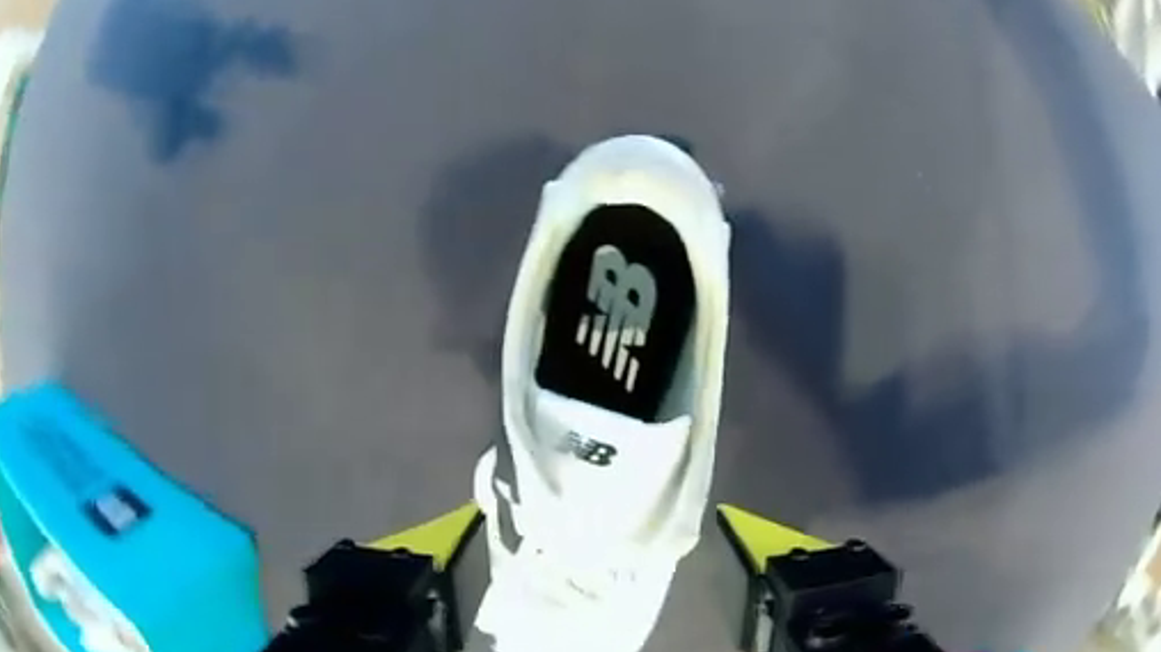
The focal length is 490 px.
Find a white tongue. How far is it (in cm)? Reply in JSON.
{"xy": [610, 463], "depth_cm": 15.2}
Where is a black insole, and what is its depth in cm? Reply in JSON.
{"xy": [619, 298], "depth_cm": 20.4}
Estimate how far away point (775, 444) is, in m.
0.254
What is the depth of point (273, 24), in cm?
22.0
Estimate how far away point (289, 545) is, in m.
0.274
